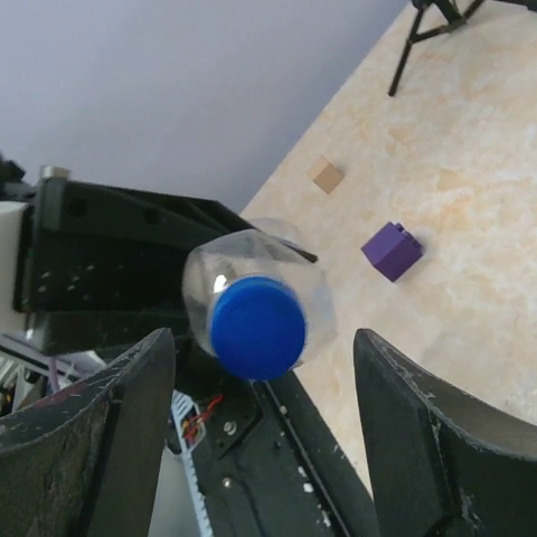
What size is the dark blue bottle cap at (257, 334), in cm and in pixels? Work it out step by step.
Physical span ≈ 3.1 cm
Edge pixels: (257, 275), (257, 379)
Apparent span = 379 − 275 = 104 px
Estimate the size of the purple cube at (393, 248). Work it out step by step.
Physical span ≈ 4.4 cm
Edge pixels: (375, 267), (410, 233)
Apparent span = √((410 − 375)² + (267 − 233)²) = 49 px
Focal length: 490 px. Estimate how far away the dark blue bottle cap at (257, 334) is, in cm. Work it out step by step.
Depth = focal length × physical span / apparent span = 490 × 3.1 / 104 = 14.6 cm
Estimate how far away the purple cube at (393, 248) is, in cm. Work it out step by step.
Depth = focal length × physical span / apparent span = 490 × 4.4 / 49 = 44.0 cm
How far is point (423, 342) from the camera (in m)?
0.395
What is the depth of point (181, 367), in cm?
51.5
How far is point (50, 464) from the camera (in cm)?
6.4
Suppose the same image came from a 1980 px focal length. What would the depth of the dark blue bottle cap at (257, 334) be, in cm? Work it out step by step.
Depth = focal length × physical span / apparent span = 1980 × 3.1 / 104 = 59.0 cm
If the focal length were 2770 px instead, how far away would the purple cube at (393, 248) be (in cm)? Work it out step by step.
Depth = focal length × physical span / apparent span = 2770 × 4.4 / 49 = 248.7 cm
